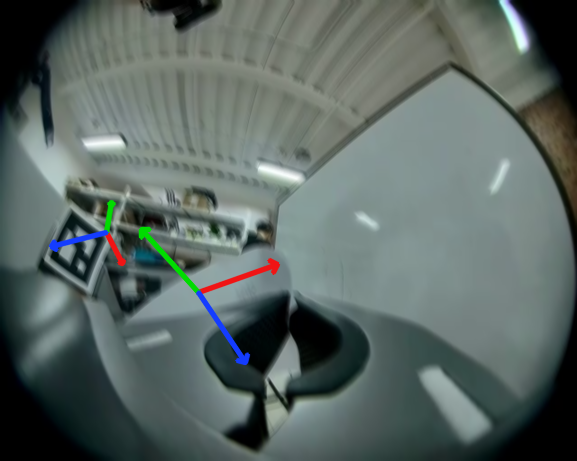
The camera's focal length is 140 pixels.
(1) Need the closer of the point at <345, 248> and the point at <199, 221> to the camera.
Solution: point at <345, 248>
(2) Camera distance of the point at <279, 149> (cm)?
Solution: 188.3
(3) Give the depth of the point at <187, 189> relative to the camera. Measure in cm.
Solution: 227.1
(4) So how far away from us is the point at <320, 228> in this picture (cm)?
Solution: 49.8
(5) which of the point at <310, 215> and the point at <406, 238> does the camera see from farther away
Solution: point at <310, 215>
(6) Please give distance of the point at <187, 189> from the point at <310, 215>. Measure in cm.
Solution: 278.5
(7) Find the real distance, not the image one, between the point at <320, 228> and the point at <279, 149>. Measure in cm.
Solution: 183.3
